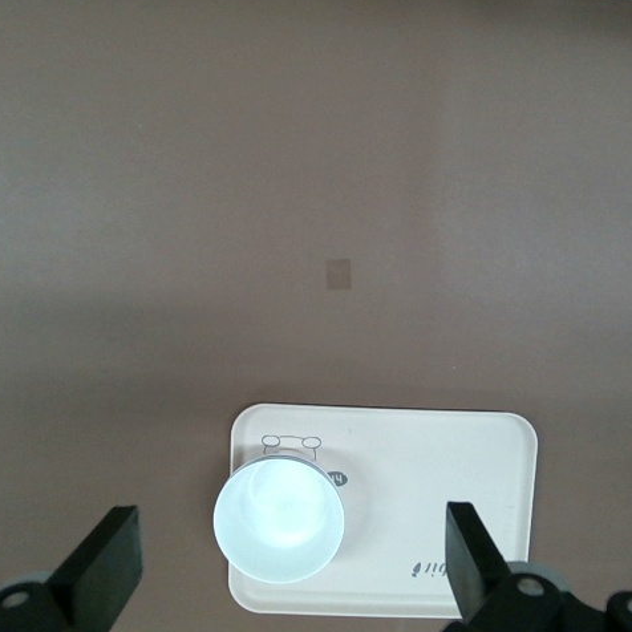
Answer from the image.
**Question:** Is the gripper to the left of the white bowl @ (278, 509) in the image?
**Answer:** No

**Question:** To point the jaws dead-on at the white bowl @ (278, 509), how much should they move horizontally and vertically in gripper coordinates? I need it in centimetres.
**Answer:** You'd move 4cm left and 15cm down.

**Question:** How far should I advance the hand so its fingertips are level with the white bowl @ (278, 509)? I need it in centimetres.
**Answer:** Estimated 33cm.

